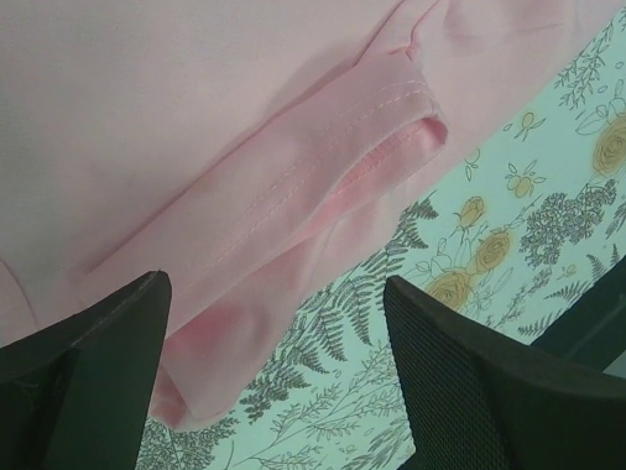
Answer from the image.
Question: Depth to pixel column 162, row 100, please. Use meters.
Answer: 0.174 meters

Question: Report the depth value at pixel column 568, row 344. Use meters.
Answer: 0.407 meters

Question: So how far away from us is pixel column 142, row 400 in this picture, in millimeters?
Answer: 121 millimeters

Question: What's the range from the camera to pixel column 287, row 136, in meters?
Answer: 0.189 meters

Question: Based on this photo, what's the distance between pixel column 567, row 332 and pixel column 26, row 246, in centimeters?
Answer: 38.7 centimeters

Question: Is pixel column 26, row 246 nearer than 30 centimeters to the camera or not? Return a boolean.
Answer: True

